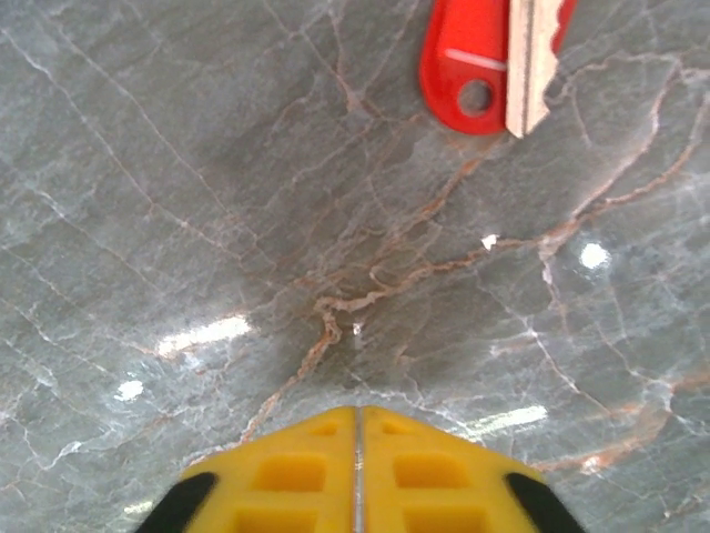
Gripper needs to go left or right to reach the loose red key located at (488, 67)? Format: JSON Answer: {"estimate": "right"}
Along the approach direction, how far must the gripper still advance to reach the loose red key located at (488, 67)? I need it in mm. Format: JSON Answer: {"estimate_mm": 12}
in gripper frame, up/down to the loose red key located at (488, 67)? I need it in mm. Format: JSON Count up as positive. Answer: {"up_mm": 70}
